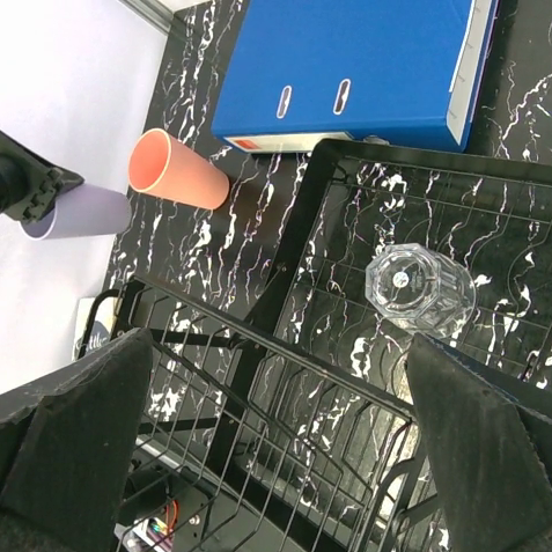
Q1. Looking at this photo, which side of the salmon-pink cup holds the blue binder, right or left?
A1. Right.

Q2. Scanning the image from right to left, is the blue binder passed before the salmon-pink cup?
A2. Yes.

